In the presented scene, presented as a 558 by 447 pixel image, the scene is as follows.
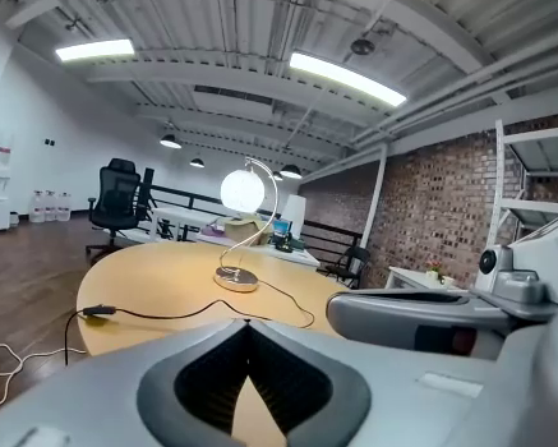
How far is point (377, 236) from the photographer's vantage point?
3.021 metres

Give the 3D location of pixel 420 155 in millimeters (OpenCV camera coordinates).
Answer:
(2034, -949, 2414)

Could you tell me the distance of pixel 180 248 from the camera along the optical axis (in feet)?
2.605

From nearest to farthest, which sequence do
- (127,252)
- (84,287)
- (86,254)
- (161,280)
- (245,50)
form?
(84,287)
(161,280)
(127,252)
(86,254)
(245,50)

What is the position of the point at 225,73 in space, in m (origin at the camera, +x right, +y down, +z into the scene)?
(-0.730, -2.287, 2.394)

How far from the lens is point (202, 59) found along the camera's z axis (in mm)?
2213

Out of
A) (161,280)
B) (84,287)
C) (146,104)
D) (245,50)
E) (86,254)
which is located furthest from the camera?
(146,104)

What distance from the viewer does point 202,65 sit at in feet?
7.543

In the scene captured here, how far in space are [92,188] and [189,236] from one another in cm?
270.3

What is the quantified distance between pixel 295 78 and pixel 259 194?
2921mm

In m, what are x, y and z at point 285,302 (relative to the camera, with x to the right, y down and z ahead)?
(0.024, 0.246, 0.581)

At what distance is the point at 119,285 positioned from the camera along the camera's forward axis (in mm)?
364

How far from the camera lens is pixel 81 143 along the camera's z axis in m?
2.351

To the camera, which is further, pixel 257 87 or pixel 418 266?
pixel 257 87

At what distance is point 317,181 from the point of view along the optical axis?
19.482 ft

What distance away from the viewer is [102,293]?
30.9 centimetres

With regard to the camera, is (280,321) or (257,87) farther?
(257,87)

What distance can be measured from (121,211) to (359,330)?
2636 mm

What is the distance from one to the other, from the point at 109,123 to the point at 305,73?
4.132 meters

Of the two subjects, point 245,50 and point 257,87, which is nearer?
point 245,50

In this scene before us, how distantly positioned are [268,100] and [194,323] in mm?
3445

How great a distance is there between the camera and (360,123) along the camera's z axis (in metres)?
2.867

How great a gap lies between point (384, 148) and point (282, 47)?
2.253m
